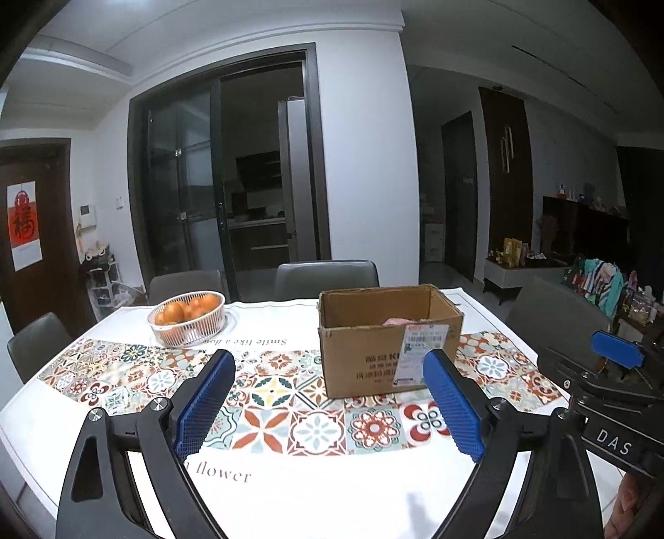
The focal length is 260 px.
I need the actual distance from the open cardboard box at [386, 348] to point [253, 199], not the on-screen one.

3.72m.

Tell me the distance from the camera to the table at [332, 489].

0.25m.

camera to the open cardboard box at [386, 348] distance pls

0.38m.

Okay, point [188, 202] versus point [235, 475]: which one's closer to the camera?

Point [235, 475].

distance camera point [321, 180]

1.48m.

